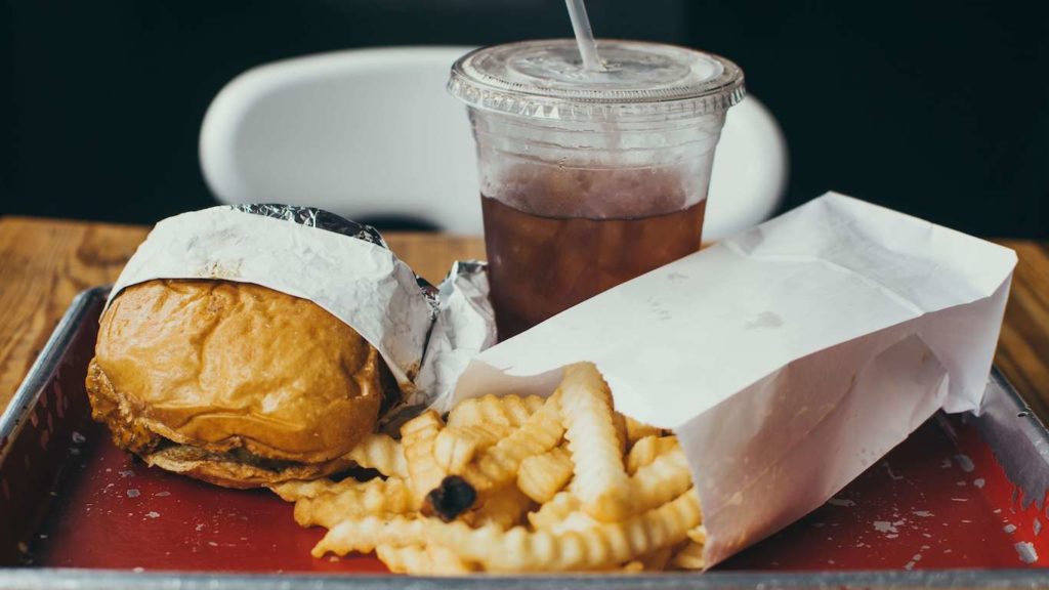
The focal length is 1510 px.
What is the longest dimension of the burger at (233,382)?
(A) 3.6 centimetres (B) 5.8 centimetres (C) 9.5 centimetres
C

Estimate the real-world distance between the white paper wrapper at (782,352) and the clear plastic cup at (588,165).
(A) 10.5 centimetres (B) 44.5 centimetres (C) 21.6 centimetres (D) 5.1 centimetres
A

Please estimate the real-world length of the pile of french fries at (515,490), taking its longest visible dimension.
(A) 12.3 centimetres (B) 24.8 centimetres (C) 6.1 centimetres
A

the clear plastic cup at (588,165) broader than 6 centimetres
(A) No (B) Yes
B

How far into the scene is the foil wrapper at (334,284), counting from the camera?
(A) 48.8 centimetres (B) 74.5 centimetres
A

